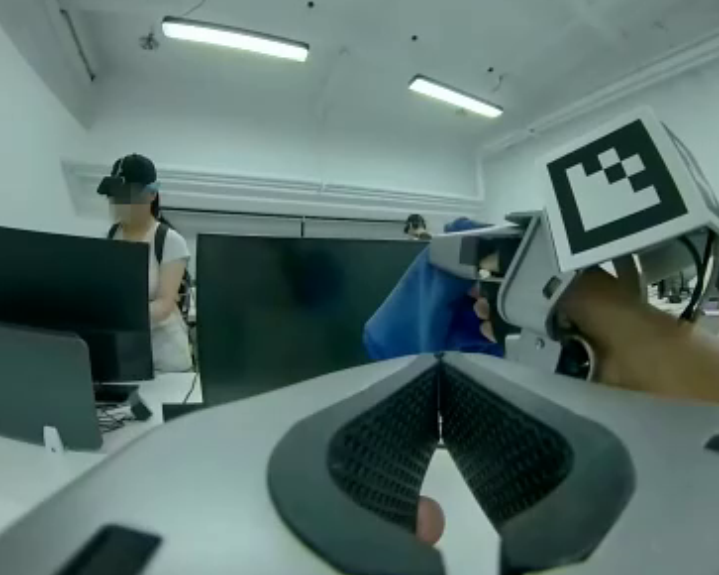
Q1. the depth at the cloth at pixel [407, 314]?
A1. 24cm

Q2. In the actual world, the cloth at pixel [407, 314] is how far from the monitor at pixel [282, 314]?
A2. 37cm

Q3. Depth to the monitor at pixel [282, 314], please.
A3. 56cm

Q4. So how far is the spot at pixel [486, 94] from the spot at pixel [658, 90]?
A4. 207cm

